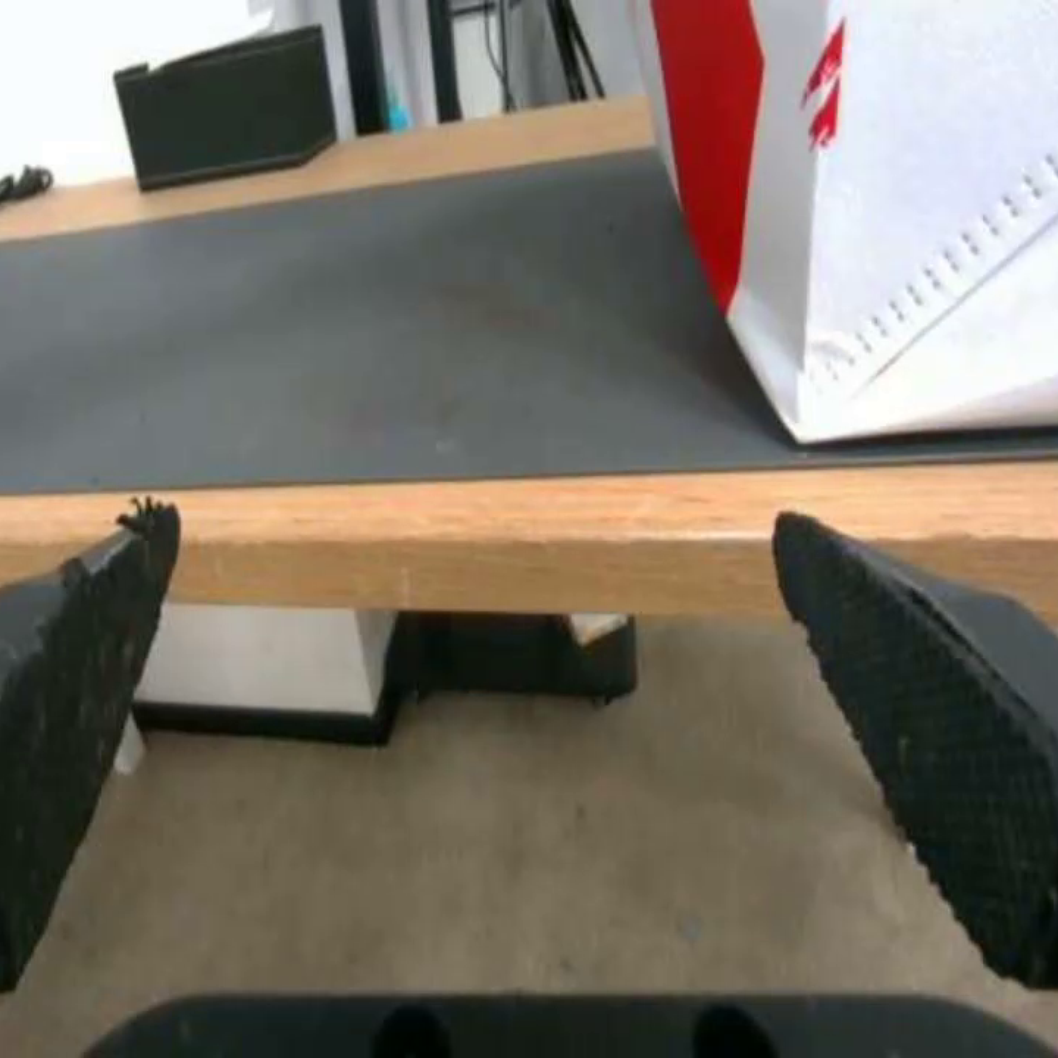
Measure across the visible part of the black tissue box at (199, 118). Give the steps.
Physical span ≈ 22.0 cm
Edge pixels: (128, 135), (330, 89)
Span in the image = sqrt((330 - 128)^2 + (135 - 89)^2) = 207 px
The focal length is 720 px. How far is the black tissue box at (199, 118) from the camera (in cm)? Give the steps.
Depth = focal length * physical span / span in the image = 720 * 22.0 / 207 = 76.5 cm
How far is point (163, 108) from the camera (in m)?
0.749
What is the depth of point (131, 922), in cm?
115.2
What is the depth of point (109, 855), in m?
1.247
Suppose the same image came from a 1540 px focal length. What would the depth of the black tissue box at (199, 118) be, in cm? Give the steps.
Depth = focal length * physical span / span in the image = 1540 * 22.0 / 207 = 163.7 cm
